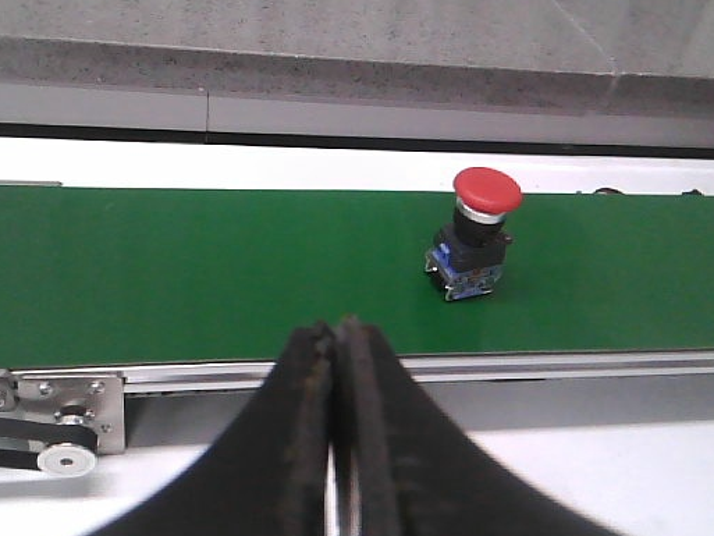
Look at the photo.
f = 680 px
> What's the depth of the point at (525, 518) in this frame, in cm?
Its depth is about 6.7 centimeters.
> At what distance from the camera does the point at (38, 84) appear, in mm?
556 millimeters, roughly.
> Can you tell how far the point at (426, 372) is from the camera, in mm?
Its depth is about 387 millimeters.
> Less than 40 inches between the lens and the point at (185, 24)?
Yes
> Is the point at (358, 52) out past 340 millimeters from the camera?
Yes
